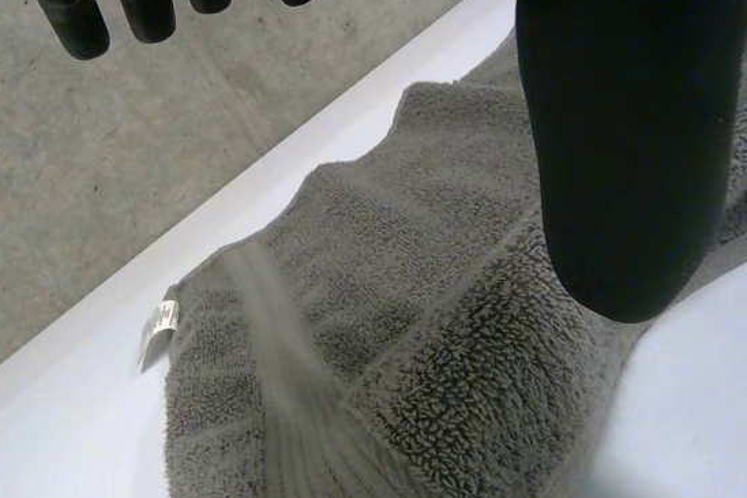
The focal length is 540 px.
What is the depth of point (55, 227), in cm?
65.4
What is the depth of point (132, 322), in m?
0.502
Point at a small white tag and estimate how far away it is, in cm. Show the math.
Location: (161, 326)
Edges: (142, 366), (172, 301)
Size in pixels = √((172 - 142)² + (366 - 301)²) = 72 px
True size ≈ 5.2 cm
Depth = focal length · true size / size in pixels = 540 · 5.2 / 72 = 39.0 cm
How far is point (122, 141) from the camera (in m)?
0.676
